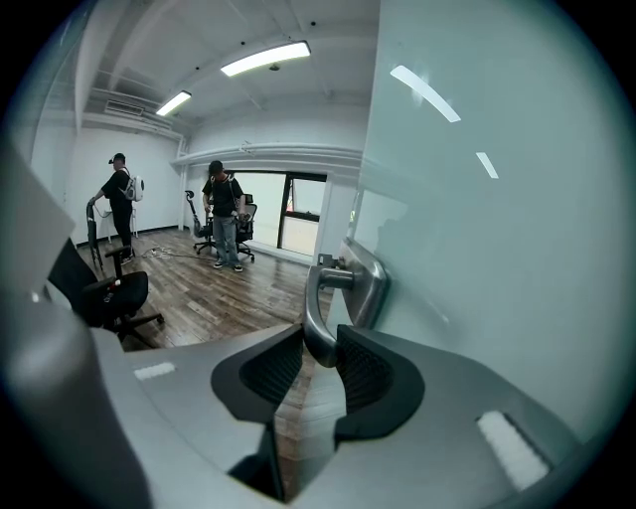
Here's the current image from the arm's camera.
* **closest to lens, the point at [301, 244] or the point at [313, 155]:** The point at [313, 155].
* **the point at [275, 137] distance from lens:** 2.43m.
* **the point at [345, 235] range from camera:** 2.70m.
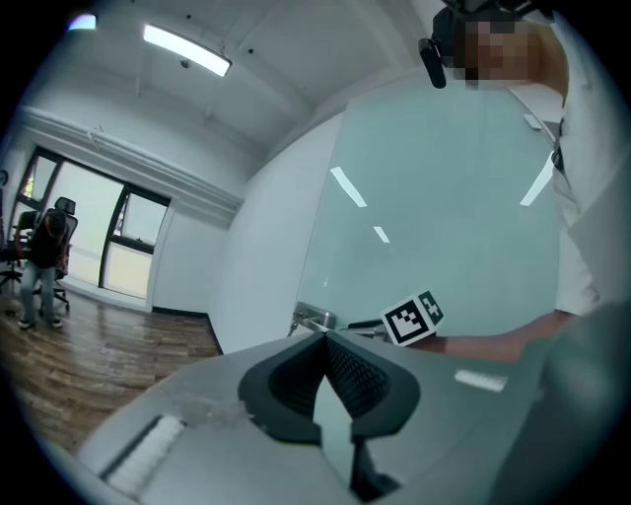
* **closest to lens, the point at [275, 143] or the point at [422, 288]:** The point at [422, 288].
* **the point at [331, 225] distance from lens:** 0.55m.
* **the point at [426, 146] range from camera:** 0.37m.
